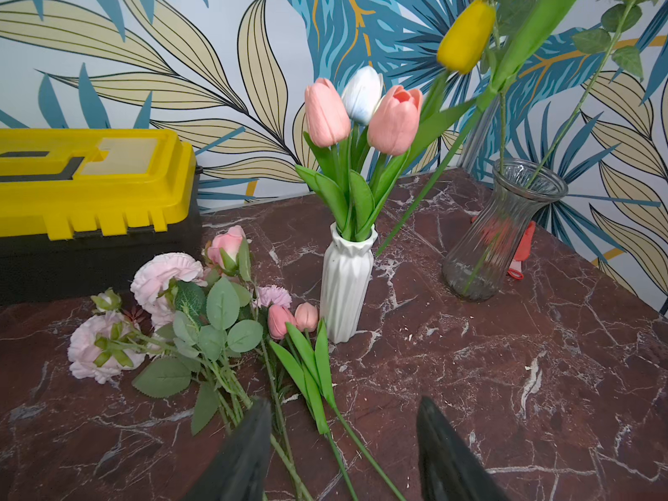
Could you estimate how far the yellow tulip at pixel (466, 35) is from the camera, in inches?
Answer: Approx. 8.2 in
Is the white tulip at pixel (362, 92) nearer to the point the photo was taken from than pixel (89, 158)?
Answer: Yes
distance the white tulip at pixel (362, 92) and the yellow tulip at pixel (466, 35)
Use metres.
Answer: Approx. 0.085 m
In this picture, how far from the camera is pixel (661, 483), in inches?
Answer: Approx. 13.1 in
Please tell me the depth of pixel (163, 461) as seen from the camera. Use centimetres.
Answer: Approx. 30.6 cm
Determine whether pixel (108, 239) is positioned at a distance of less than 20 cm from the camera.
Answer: No
